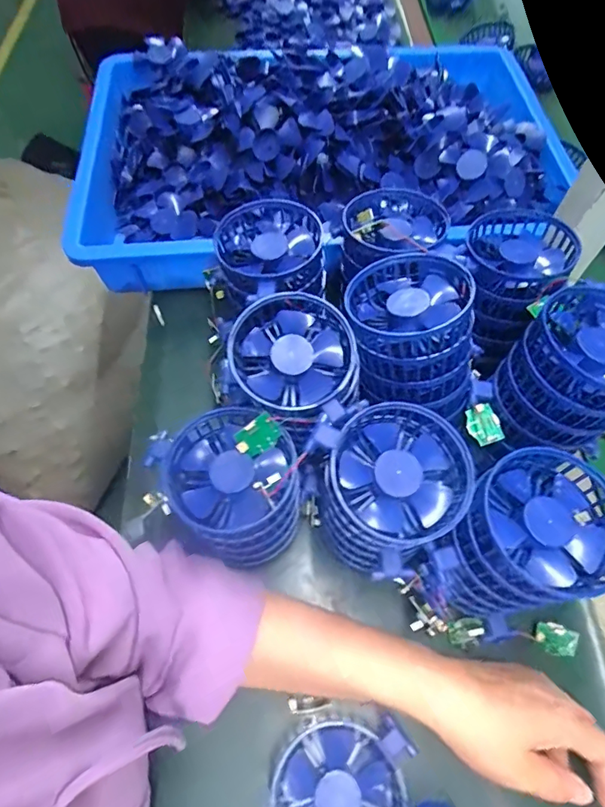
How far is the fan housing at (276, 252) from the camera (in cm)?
40.2
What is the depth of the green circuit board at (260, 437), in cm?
32.8
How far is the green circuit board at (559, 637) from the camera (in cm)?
37.6
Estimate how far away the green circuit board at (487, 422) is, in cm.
36.9
